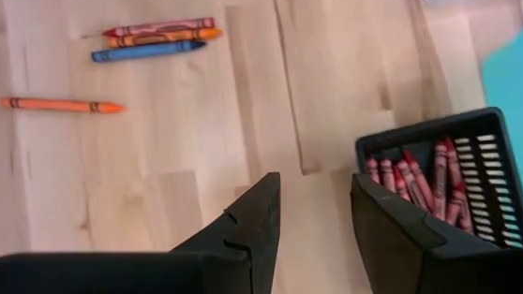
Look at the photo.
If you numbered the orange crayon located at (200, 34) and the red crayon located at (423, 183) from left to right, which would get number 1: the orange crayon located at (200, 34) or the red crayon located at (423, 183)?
the orange crayon
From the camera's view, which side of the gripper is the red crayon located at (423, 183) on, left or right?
right
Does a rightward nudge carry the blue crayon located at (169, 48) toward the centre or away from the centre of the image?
toward the centre
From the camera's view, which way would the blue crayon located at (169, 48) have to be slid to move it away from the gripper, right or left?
left
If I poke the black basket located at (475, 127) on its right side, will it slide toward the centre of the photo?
yes
